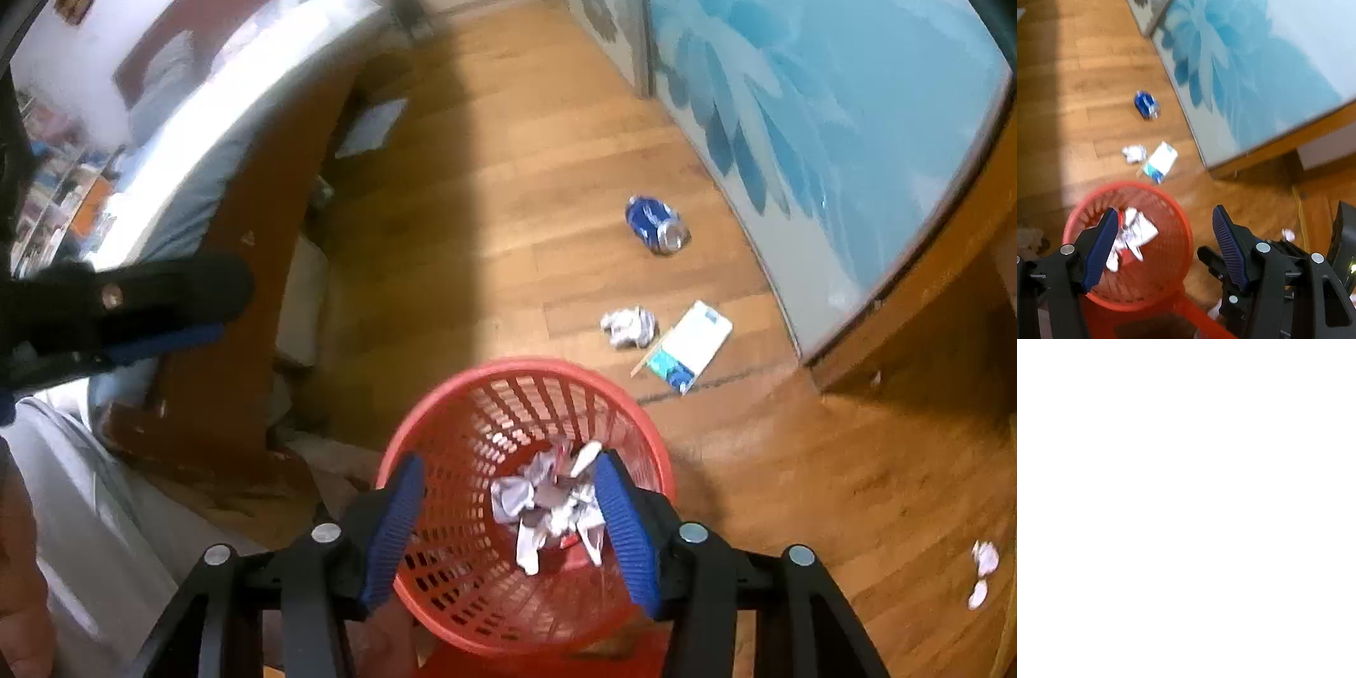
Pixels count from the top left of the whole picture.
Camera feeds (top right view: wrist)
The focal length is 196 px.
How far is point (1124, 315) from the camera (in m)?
0.419
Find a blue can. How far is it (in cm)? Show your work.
Location: (1147, 105)
Edges: (1137, 91), (1156, 118)
Size in pixels = √((1156 - 1137)² + (118 - 91)²) = 33 px
Actual size ≈ 12.8 cm
Distance = focal length · actual size / size in pixels = 196 · 12.8 / 33 = 76.0 cm
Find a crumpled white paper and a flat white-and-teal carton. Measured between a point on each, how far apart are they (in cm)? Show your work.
Crumpled white paper: at (1134, 153), depth ≈ 66.1 cm
Flat white-and-teal carton: at (1160, 162), depth ≈ 71.5 cm
Gap in the image plane ≈ 9.1 cm
Depth gap = 71.5 - 66.1 = 5.4 cm
Total distance = √(gap in the image plane² + depth gap²) = √(9.1² + 5.4²) = 10.6 cm
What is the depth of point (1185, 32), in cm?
65.4
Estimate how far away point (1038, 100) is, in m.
0.585
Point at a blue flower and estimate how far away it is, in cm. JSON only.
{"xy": [1260, 55], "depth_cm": 43.6}
